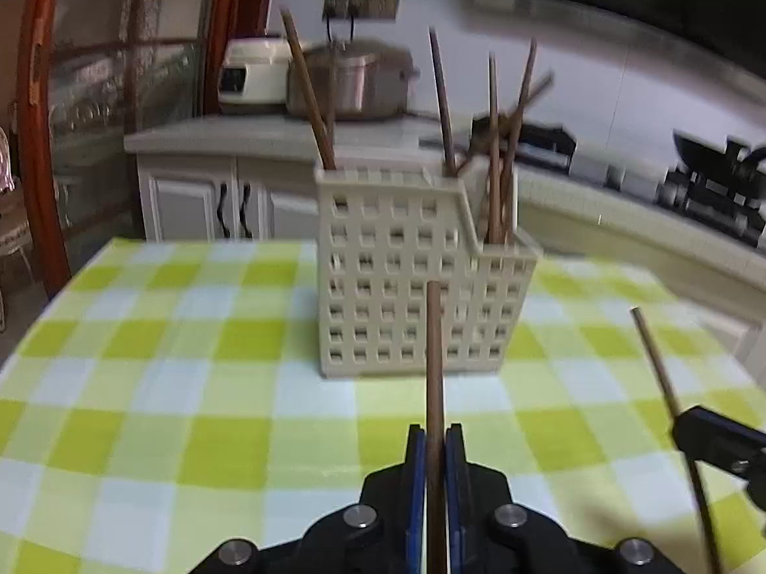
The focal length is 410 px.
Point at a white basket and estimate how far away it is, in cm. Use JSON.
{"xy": [396, 228], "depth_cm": 22.7}
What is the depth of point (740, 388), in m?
0.363
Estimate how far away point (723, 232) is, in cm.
58.5
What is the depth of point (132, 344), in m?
0.275
